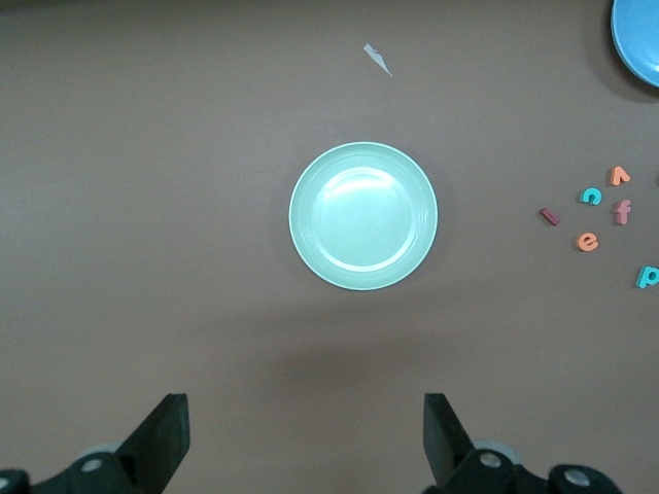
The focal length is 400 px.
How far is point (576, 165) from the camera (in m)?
0.547
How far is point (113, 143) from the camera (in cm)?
55.2
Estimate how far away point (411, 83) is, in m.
0.541
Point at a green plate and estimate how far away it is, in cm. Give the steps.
Pixel: (362, 213)
Opposite edges: (289, 216), (437, 216)
Apparent span = 437 - 289 = 148 px
Actual span ≈ 19.6 cm
Distance = focal length * actual span / apparent span = 400 * 19.6 / 148 = 53.0 cm
